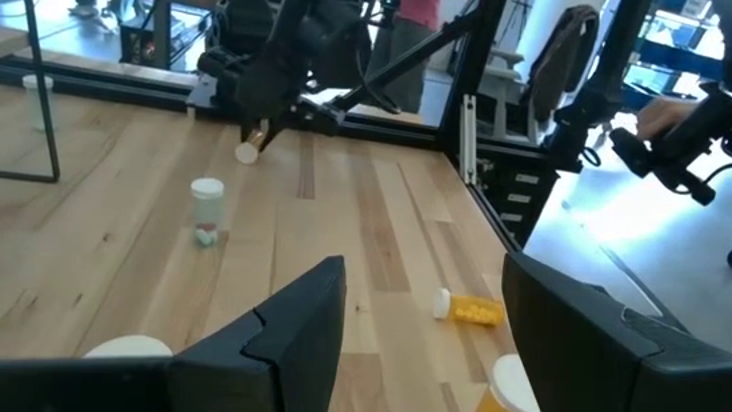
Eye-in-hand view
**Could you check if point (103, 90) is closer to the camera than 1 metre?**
Yes

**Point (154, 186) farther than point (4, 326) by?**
0.181 metres

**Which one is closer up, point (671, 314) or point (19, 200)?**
Point (19, 200)

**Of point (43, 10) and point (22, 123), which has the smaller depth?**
Point (22, 123)

